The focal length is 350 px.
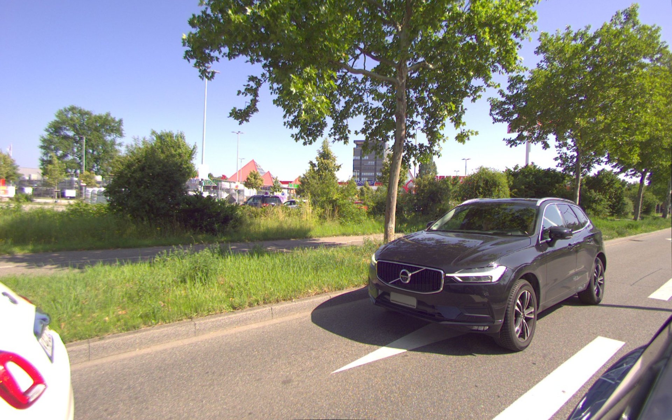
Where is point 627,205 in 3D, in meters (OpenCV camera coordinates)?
(45.16, -0.11, 53.00)

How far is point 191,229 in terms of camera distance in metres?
13.1

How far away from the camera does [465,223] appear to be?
6057mm

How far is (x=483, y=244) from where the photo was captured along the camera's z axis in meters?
3.84

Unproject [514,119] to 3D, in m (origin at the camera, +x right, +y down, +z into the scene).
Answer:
(9.50, -4.30, 18.03)

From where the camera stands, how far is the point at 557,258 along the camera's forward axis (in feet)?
14.0

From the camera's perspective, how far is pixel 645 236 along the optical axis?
1856cm

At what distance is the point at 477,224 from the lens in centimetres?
594

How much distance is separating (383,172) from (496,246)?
28.6 metres

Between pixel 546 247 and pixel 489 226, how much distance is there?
156 cm

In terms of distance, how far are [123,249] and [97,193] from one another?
3.97m

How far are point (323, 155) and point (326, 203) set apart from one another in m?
10.1

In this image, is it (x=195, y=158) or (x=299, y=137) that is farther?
(x=195, y=158)

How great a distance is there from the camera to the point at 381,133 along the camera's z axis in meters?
12.2

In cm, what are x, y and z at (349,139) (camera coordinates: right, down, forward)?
(56, -204, 1101)

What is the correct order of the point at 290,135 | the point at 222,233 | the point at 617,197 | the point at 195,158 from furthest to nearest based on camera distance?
the point at 617,197 → the point at 195,158 → the point at 222,233 → the point at 290,135

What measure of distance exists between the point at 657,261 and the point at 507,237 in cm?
931

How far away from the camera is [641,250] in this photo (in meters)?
12.5

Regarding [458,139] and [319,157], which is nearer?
[458,139]

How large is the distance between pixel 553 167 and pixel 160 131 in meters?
36.1

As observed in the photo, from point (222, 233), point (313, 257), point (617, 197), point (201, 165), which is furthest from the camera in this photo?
point (617, 197)

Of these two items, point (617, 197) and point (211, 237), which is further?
point (617, 197)

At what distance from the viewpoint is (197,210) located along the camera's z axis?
44.4 ft
